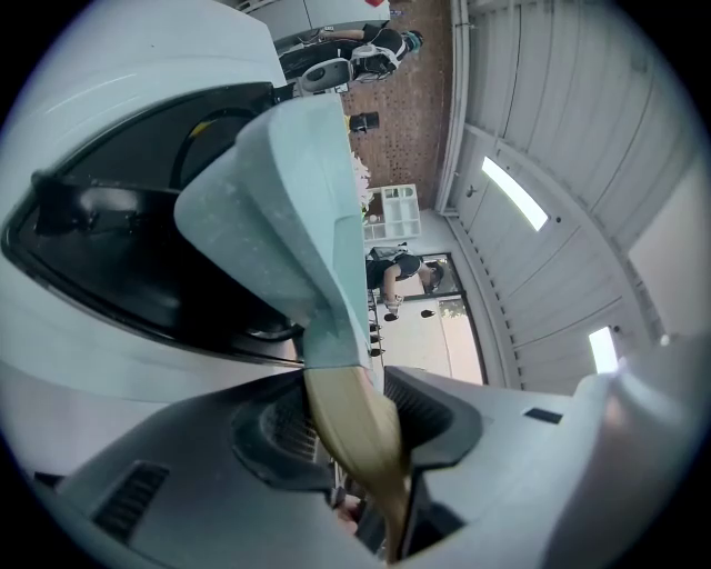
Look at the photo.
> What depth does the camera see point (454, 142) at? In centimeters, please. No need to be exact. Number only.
214
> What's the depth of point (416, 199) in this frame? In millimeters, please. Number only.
3114
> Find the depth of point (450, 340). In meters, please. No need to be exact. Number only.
2.57
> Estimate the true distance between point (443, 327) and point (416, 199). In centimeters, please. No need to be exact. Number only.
255
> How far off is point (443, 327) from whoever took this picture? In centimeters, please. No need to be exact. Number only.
268
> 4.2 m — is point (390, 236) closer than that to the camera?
yes
